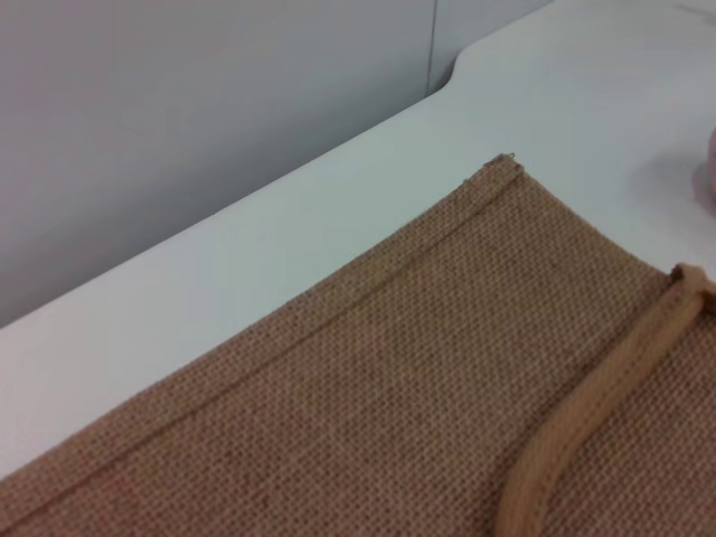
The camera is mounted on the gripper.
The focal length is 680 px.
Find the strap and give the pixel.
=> (604,415)
